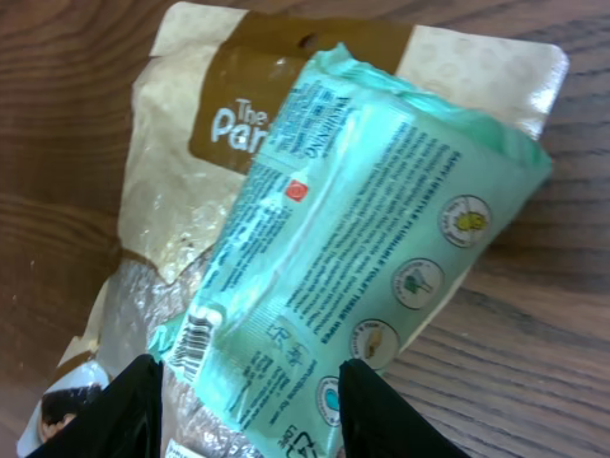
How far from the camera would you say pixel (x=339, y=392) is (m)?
Around 0.099 m.
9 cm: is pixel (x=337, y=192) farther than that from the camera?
Yes.
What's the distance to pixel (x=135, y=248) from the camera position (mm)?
Around 158 mm.
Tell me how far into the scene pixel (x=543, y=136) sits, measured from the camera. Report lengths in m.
Around 0.124 m.
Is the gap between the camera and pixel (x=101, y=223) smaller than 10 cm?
No.
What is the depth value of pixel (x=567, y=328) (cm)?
Around 12.5 cm.
